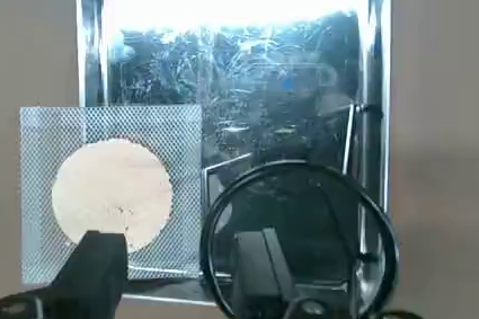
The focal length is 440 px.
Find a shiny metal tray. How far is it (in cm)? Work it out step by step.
Pixel: (248, 14)
Opposite edges: (79, 59), (388, 53)
Apparent size = sqrt((388 - 79)^2 + (59 - 53)^2) = 309 px
True size: about 20.3 cm
Depth = focal length * true size / apparent size = 440 * 20.3 / 309 = 28.9 cm
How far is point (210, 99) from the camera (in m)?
0.31
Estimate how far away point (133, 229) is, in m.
0.31
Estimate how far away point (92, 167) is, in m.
0.30
